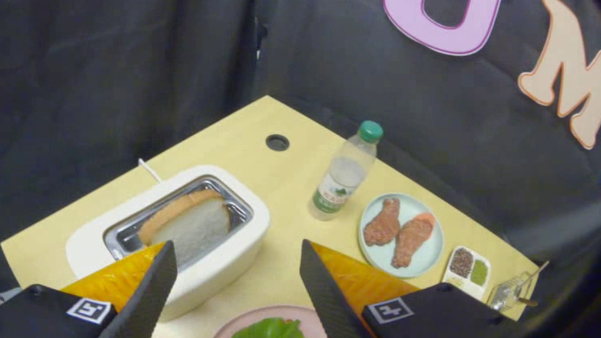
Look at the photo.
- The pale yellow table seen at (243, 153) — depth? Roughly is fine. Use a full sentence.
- The depth of the pale yellow table seen at (243, 153) is 22 inches.
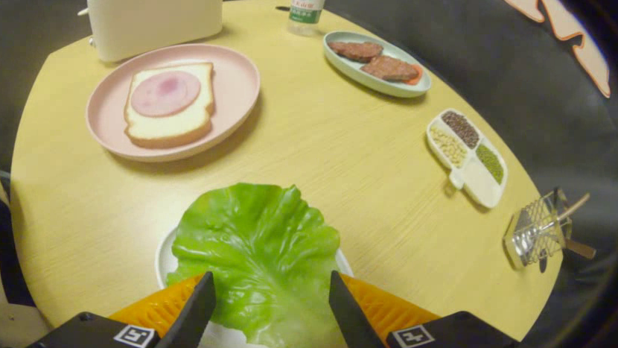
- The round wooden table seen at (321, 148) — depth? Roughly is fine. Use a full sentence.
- The depth of the round wooden table seen at (321, 148) is 11 inches.
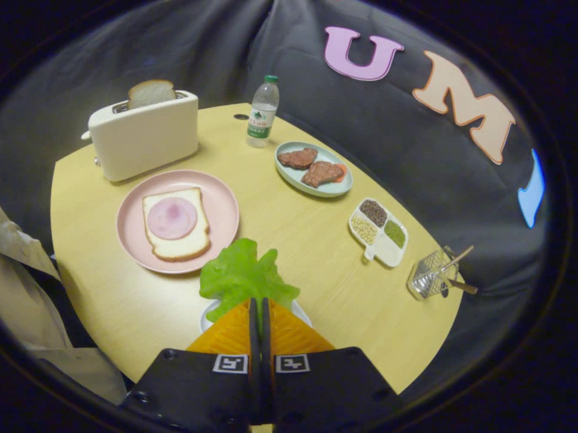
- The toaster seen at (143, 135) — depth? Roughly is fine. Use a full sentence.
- The depth of the toaster seen at (143, 135) is 10 inches.
